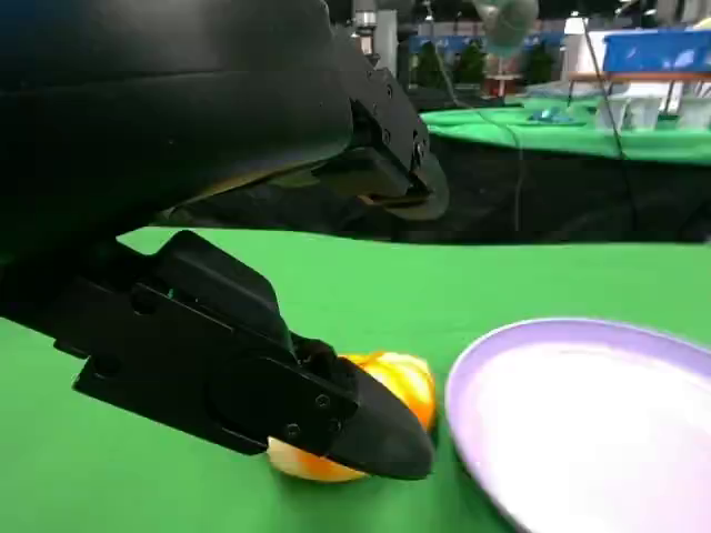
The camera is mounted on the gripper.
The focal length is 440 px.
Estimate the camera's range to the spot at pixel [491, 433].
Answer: 9.7 inches or so.
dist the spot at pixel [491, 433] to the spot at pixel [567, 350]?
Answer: They're about 4.1 inches apart.
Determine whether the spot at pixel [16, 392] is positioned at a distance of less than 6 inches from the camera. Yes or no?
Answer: no
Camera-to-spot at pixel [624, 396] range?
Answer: I'd say 10.6 inches.
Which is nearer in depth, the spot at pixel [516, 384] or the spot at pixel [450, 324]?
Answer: The spot at pixel [516, 384], it seems.
